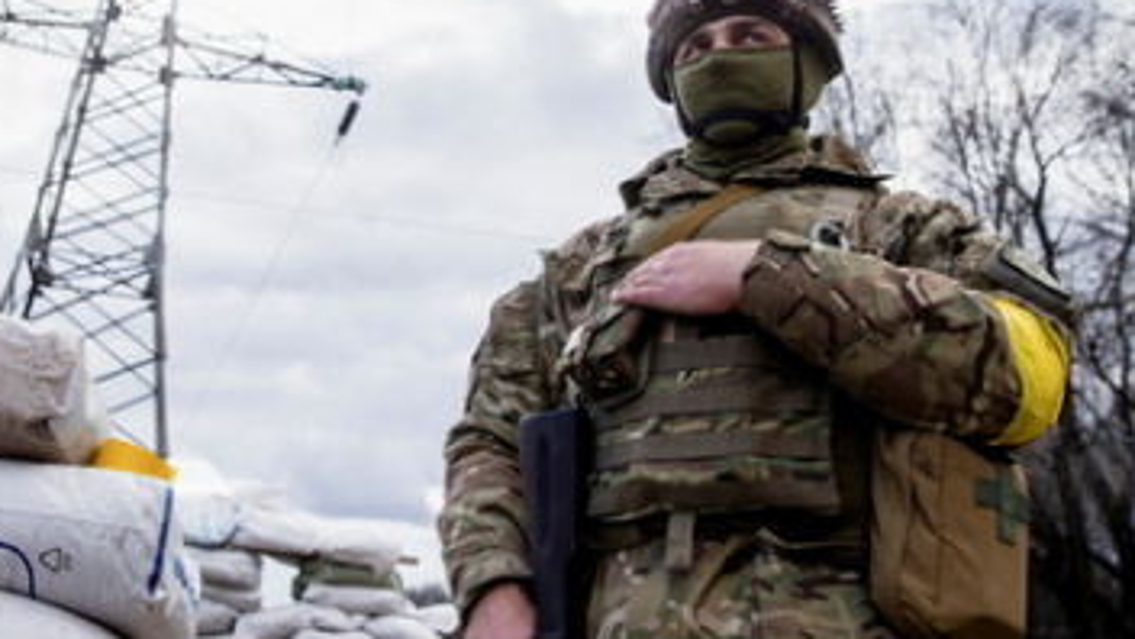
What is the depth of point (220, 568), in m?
5.176
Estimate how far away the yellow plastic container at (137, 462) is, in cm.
267.6
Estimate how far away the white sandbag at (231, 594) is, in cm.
518.4
